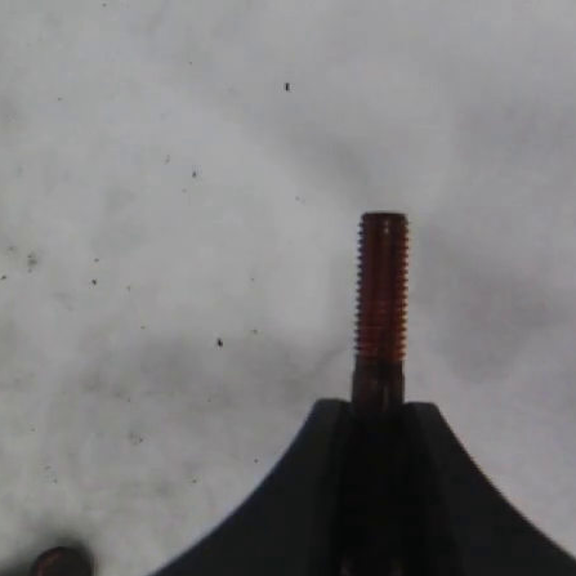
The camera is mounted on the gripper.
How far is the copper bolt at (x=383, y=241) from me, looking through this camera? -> 0.109 m
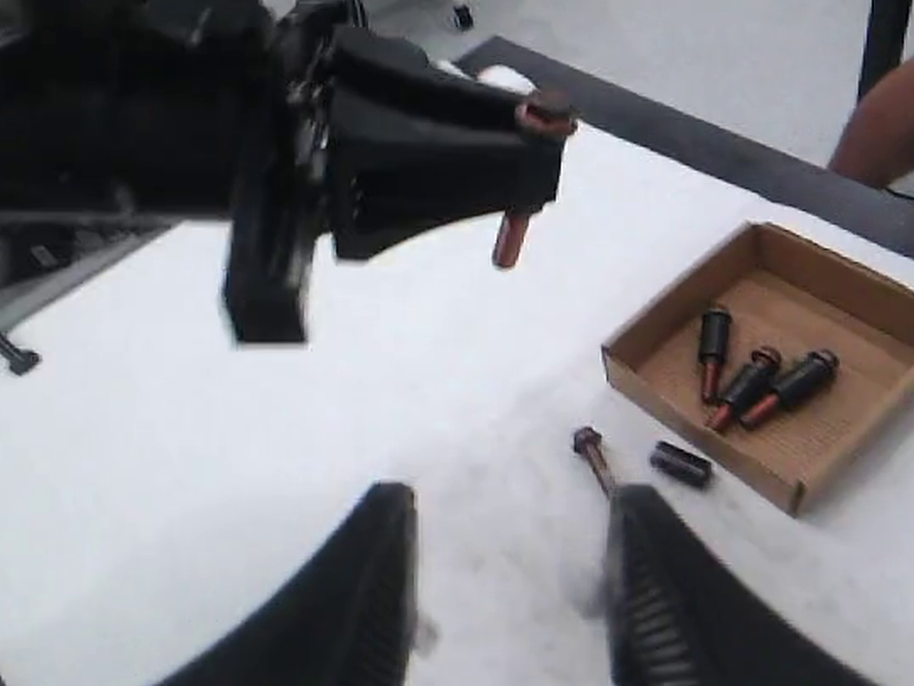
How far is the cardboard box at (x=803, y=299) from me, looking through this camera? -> 0.571 m
